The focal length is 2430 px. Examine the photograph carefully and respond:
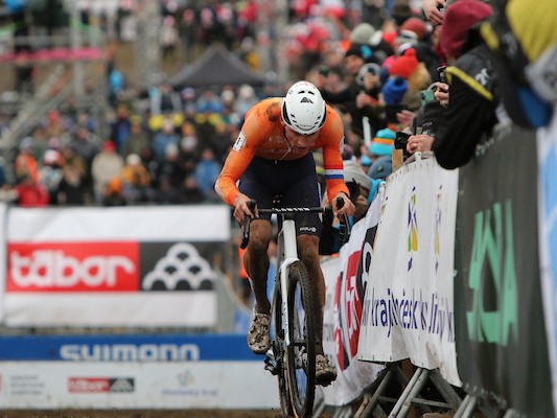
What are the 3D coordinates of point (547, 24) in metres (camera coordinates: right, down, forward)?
(0.96, -0.66, 8.63)

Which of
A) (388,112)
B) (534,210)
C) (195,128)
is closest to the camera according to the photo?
(534,210)

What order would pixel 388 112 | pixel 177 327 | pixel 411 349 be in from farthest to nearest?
1. pixel 177 327
2. pixel 388 112
3. pixel 411 349

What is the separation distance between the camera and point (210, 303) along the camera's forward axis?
3569 cm

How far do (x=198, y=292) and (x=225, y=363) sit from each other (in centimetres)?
479

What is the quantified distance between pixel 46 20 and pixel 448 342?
42615mm

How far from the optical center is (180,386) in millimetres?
31079

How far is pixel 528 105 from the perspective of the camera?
905 cm

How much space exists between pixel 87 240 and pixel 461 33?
25.0 meters

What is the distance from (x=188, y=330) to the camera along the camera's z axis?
36.2m

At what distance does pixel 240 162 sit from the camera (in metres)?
17.3

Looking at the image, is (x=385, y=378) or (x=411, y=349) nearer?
(x=411, y=349)

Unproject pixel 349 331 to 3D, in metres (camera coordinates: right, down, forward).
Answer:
(0.57, 0.98, 19.30)

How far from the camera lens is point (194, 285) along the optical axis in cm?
3584

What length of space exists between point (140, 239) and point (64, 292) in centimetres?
137

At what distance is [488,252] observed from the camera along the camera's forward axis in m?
10.6

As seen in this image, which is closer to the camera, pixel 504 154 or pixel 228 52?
pixel 504 154

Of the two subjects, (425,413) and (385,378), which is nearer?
(425,413)

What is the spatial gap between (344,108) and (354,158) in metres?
2.84

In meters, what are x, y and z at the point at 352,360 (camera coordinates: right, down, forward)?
(0.59, 1.20, 19.24)

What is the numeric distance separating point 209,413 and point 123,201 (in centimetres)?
1694

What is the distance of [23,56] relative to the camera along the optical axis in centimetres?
5469

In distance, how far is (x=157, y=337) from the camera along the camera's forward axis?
3208cm
